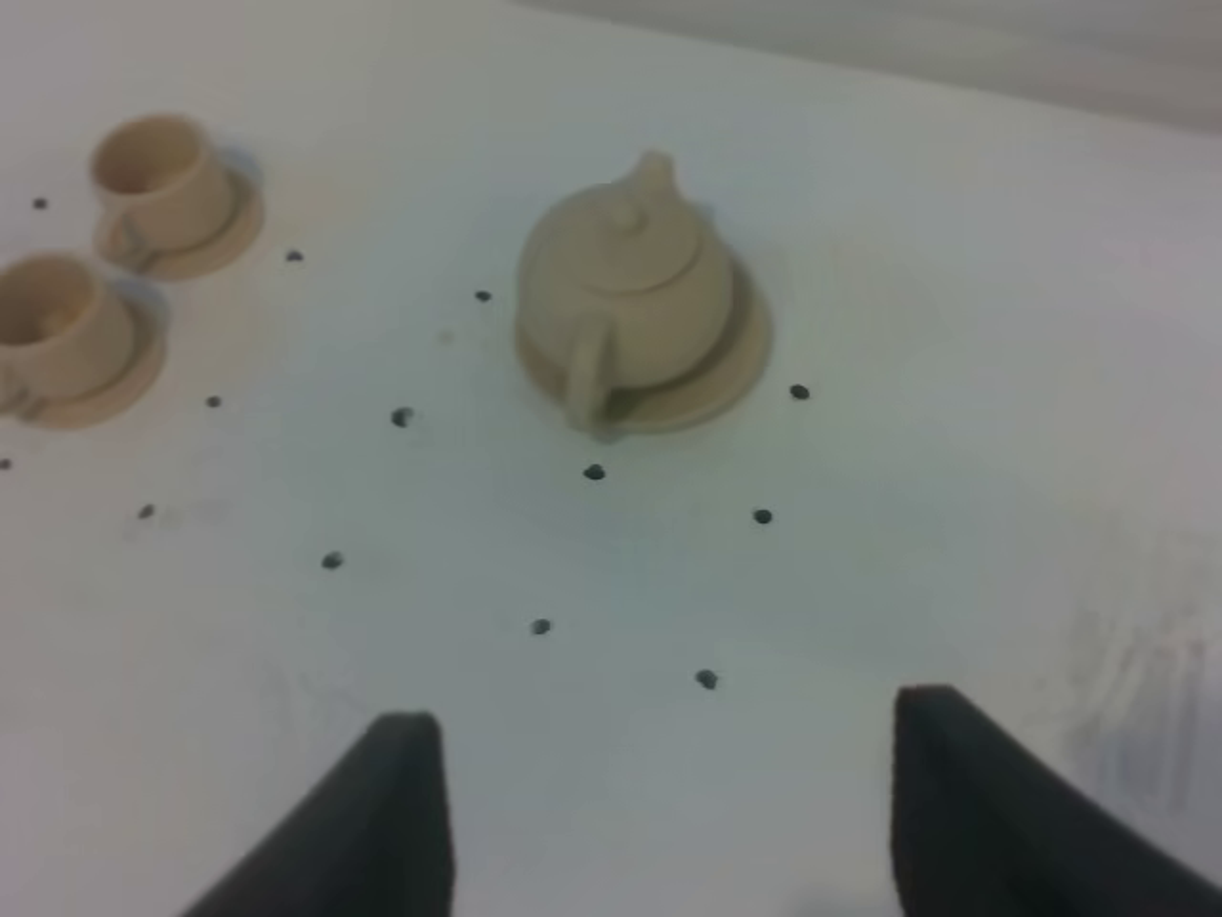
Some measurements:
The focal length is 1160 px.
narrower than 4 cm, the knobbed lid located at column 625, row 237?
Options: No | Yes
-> No
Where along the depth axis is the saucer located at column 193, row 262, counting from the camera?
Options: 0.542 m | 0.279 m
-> 0.542 m
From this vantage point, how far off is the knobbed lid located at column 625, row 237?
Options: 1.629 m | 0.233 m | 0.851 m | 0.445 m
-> 0.445 m
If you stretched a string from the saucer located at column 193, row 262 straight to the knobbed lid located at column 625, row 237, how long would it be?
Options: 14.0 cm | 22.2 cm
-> 22.2 cm
